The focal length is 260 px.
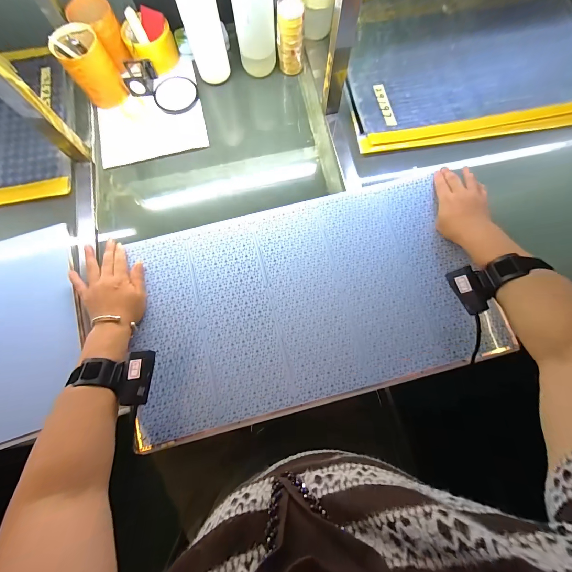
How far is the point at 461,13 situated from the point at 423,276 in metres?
0.64

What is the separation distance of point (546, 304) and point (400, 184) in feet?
0.99

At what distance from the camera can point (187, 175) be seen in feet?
1.68

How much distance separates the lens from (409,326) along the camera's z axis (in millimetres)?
438

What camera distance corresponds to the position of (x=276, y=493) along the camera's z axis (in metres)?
0.24

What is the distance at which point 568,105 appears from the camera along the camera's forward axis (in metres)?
0.51

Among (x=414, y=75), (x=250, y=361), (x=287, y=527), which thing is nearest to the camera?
(x=287, y=527)

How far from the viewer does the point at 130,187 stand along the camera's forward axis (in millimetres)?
514

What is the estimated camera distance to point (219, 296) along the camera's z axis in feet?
1.49

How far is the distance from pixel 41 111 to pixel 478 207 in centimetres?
70.7

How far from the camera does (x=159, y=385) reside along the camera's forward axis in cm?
42.2

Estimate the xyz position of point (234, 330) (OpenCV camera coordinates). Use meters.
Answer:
(-0.086, 0.075, 0.440)

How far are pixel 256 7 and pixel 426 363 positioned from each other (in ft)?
2.24

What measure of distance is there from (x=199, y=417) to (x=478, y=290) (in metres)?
0.46

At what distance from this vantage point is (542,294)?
31.0cm

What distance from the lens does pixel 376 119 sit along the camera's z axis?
533 millimetres

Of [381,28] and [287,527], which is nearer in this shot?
[287,527]

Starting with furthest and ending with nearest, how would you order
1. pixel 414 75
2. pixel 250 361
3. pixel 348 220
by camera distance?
pixel 414 75 > pixel 348 220 > pixel 250 361

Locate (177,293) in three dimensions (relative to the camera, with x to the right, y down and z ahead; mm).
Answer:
(-188, 13, 455)

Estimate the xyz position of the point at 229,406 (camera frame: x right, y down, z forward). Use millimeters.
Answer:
(-88, 190, 414)

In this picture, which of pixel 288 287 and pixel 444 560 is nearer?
pixel 444 560

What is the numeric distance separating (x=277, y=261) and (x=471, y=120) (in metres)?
0.47
